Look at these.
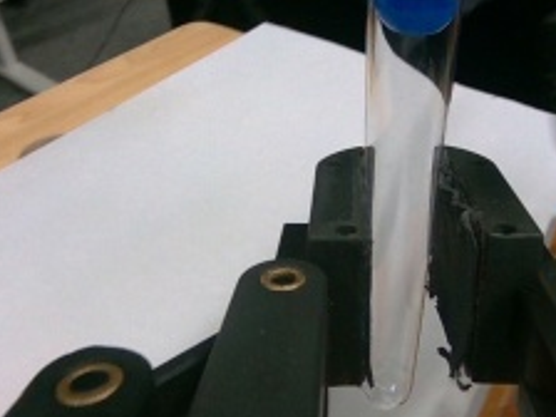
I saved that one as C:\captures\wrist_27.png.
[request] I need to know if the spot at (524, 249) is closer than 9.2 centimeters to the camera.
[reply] yep
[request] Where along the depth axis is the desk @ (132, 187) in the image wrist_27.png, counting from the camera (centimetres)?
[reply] 37.6 centimeters
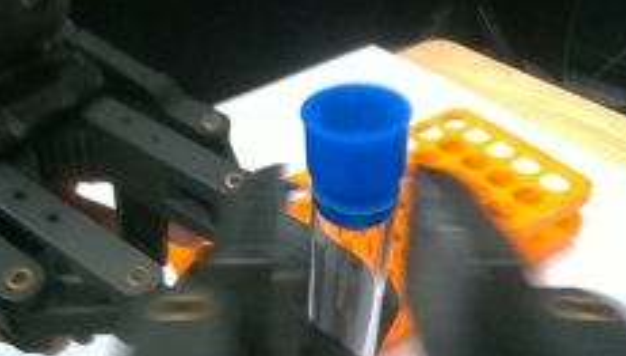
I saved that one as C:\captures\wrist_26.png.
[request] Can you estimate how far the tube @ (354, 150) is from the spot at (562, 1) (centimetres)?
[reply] 162.3 centimeters
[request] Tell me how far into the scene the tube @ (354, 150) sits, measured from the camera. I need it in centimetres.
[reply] 6.8 centimeters
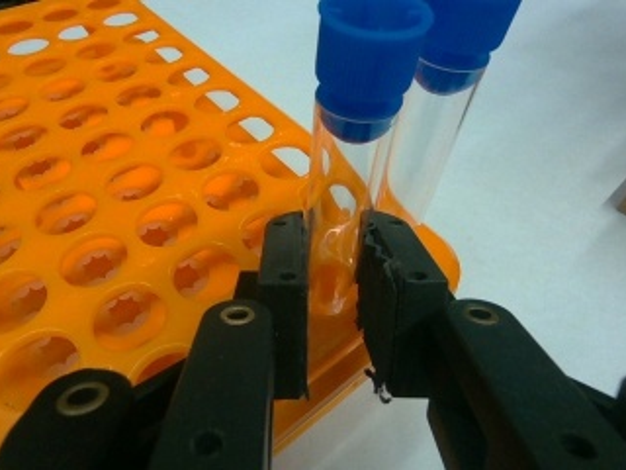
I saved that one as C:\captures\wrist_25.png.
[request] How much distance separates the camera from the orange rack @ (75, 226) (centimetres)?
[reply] 12.7 centimeters
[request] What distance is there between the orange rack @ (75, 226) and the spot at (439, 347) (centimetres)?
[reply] 11.1 centimeters
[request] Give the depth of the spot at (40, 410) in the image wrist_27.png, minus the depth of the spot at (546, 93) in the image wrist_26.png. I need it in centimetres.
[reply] -51.7 centimeters
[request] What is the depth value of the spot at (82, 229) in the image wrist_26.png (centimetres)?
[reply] 12.6 centimeters
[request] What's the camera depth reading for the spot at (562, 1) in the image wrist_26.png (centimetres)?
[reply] 150.3 centimeters
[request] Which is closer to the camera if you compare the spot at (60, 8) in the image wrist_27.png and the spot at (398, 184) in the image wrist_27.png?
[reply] the spot at (398, 184) in the image wrist_27.png
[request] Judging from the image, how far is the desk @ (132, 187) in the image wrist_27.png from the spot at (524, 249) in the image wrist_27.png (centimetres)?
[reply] 33.2 centimeters
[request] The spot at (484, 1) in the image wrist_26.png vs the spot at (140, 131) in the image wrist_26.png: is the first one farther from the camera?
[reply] yep
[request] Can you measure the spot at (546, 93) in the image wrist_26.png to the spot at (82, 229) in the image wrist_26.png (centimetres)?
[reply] 53.6 centimeters
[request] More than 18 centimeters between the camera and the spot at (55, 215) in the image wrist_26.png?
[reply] nope
